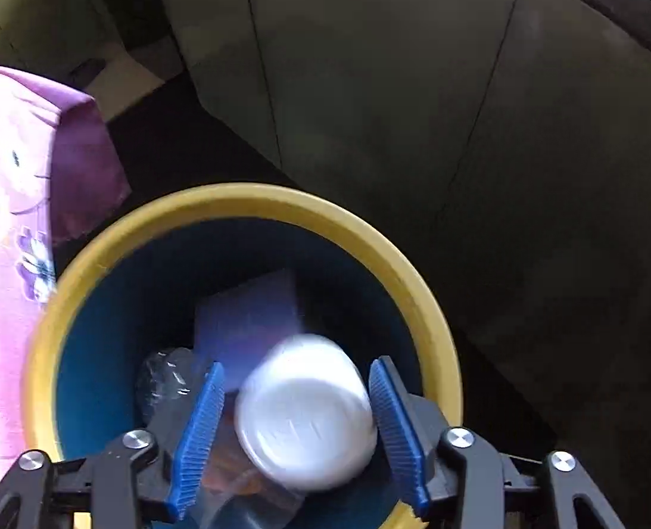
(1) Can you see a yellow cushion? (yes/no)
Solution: No.
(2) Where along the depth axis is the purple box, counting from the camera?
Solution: Around 22.8 cm.
